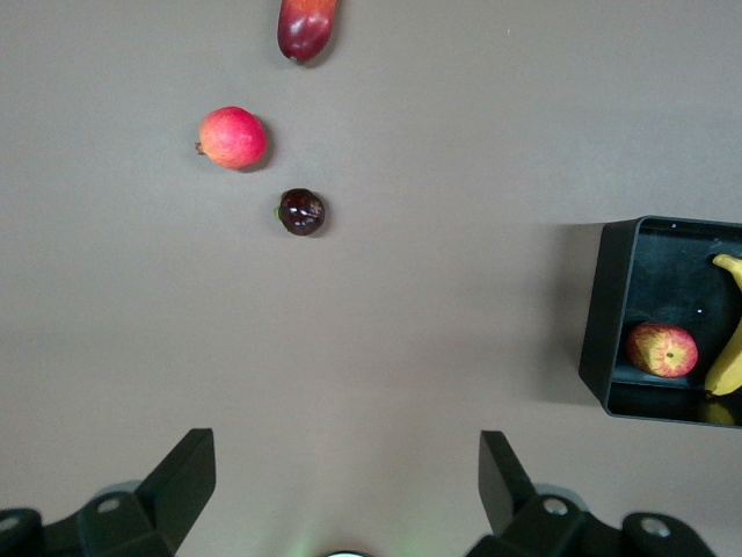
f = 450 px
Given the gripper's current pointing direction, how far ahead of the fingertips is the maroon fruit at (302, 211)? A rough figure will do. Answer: It's 41 centimeters.
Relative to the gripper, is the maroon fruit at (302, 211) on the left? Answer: Yep.
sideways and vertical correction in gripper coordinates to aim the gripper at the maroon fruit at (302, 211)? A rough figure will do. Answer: Move 8 centimeters to the left and 12 centimeters up.
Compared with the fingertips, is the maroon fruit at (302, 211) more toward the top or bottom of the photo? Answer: The maroon fruit at (302, 211) is closer to the top edge than the fingertips.
